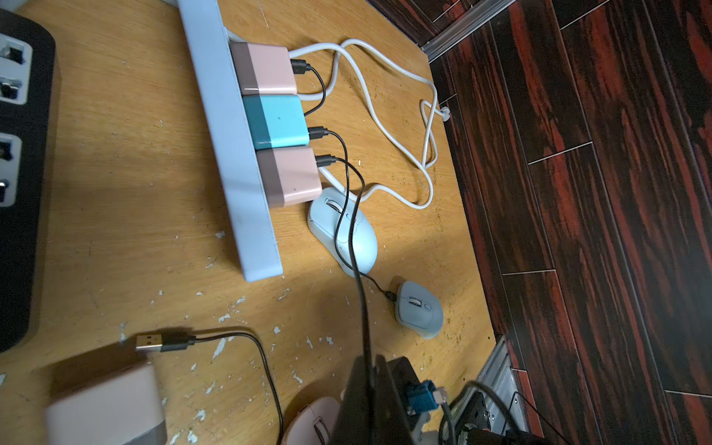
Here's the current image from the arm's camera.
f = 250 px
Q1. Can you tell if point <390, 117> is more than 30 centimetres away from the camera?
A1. Yep.

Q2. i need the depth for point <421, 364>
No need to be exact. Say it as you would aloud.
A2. Thirty-seven centimetres.

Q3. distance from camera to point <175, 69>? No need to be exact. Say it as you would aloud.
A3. Twenty centimetres.

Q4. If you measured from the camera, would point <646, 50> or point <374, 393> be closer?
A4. Point <374, 393>.

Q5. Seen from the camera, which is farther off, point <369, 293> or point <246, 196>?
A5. Point <369, 293>.

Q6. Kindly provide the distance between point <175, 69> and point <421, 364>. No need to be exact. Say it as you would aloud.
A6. Forty-three centimetres.

